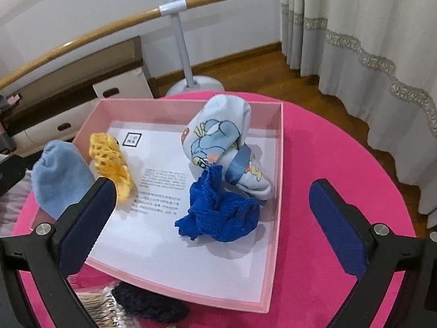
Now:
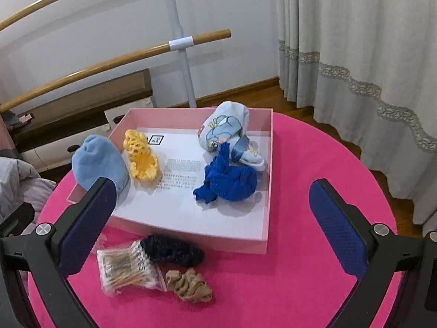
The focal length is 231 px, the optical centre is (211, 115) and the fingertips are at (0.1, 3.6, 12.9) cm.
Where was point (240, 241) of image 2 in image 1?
[233, 302]
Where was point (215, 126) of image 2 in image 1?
[203, 134]
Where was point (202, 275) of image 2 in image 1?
out of view
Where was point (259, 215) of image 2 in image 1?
[261, 257]
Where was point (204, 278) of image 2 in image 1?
out of view
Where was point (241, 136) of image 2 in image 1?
[240, 148]
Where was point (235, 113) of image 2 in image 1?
[232, 114]
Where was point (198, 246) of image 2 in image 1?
[180, 301]
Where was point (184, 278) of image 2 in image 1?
out of view
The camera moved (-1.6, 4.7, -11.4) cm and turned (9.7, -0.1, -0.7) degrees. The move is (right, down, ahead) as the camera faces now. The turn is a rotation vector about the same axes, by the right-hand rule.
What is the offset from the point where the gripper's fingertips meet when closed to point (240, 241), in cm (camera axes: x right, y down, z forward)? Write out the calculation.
Match in image 1: (233, 302)
Lens distortion: too large to triangulate
Depth ≈ 23.0 cm
Right of the camera ≈ 3.3 cm
Down from the camera ≈ 14.3 cm
From the fingertips = (right, down, depth) - fingertips = (3.3, 14.3, 23.0) - (0.1, 3.6, 12.9) = (3.2, 10.7, 10.1) cm
Is that point where the fingertips would close? no
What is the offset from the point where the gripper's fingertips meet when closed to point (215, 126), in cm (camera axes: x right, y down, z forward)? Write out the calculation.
Match in image 1: (203, 134)
Lens distortion: small
Without the rotation = (203, 134) rotated by (-9.7, 0.1, 0.7) degrees = (203, 174)
Disparity in y = 174 - 126 = 48 px
Pixels from centre = 174 - 115 = 59 px
Depth = (focal length * move down - pixels from centre * move ahead) / disparity = (231 * 4.7 - 59 * (-11.4)) / 48 = (1085.7 - (-672.6)) / 48 = 1758.3 / 48 = 36.6 cm
Right of the camera = (x - centre x) * depth / focal length = (215 - 211) * 36.6 / 231 = 0.6 cm
Down from the camera = (y - centre y) * depth / focal length = (126 - 115) * 36.6 / 231 = 1.7 cm
From the fingertips = (right, down, depth) - fingertips = (0.6, 1.7, 36.6) - (0.1, 3.6, 12.9) = (0.5, -1.9, 23.7) cm
Is that point where the fingertips would close? no
